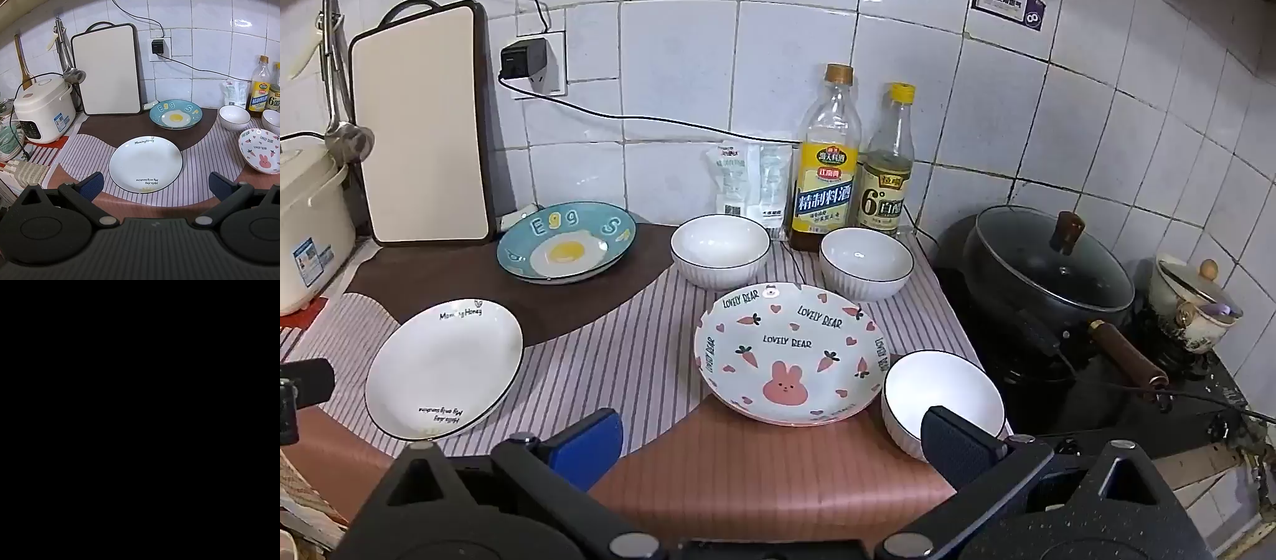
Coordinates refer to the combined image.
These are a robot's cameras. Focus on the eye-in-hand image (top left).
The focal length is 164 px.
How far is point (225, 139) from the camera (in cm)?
52.4
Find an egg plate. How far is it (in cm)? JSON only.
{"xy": [176, 114], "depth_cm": 64.7}
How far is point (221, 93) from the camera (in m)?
0.638
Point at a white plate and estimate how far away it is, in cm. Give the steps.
Position in the image: (145, 163)
Edges: (108, 171), (182, 158)
Size in pixels = √((182 − 108)² + (171 − 158)²) = 75 px
Physical size ≈ 20.4 cm
Depth = focal length × physical size ÷ size in pixels = 164 × 20.4 ÷ 75 = 44.6 cm
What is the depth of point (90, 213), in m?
0.064
